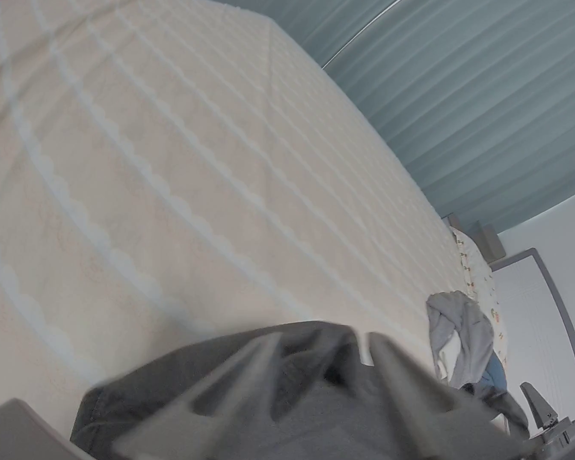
> For this image, determine the depth of pixel column 374, row 93.
1070 millimeters
> nearer the camera? pixel column 463, row 56 or pixel column 517, row 242
pixel column 463, row 56
> Is the separation between pixel column 510, row 323 and the camera under 440 millimeters?
no
> Distance of pixel column 478, row 172 from the lens?
1062 millimeters
